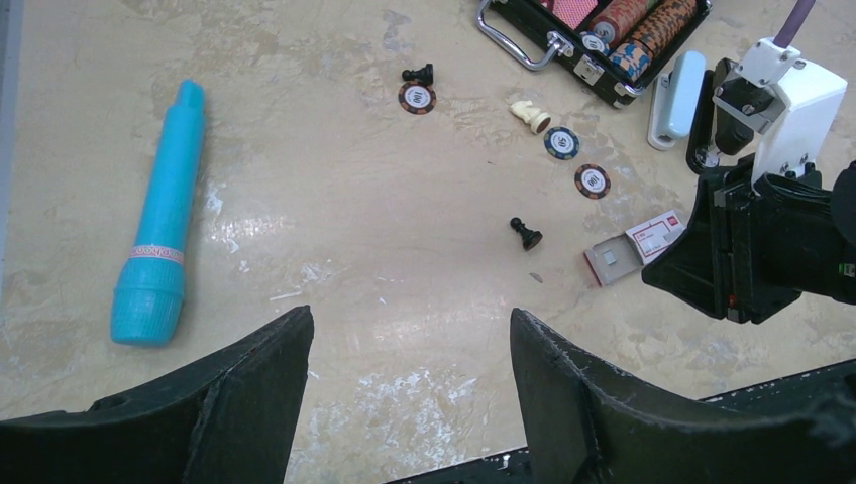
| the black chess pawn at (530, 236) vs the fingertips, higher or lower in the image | higher |
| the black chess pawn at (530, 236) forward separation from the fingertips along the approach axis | 195 millimetres |
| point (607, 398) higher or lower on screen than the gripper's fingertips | lower |
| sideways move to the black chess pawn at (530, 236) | right 98 millimetres |
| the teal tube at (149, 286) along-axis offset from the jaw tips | 104 millimetres |
